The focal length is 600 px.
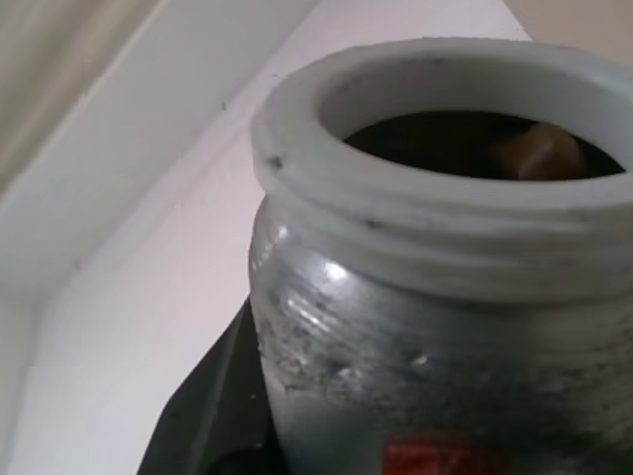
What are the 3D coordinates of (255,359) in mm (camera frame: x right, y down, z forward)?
(-7, 14, 70)

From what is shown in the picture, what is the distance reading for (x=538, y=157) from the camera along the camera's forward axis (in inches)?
2.45

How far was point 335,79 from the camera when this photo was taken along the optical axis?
0.197 ft

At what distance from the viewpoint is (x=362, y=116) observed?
63 millimetres

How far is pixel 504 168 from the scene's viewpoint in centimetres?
6.5

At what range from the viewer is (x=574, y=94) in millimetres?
60

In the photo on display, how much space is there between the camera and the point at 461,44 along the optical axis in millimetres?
62

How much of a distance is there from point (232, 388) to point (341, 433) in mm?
16

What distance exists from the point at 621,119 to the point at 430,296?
28mm

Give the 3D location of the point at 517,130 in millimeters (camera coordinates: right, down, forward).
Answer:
(23, -12, 65)

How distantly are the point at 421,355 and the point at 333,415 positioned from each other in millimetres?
11

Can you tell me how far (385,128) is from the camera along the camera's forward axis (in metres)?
0.066

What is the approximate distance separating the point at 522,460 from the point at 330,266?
0.025 m

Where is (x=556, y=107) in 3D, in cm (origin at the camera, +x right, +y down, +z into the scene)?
(2.6, -1.4, 6.2)

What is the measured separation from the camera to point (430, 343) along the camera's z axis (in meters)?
0.051

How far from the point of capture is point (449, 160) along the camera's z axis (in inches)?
2.68

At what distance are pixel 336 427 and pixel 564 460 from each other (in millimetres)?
21
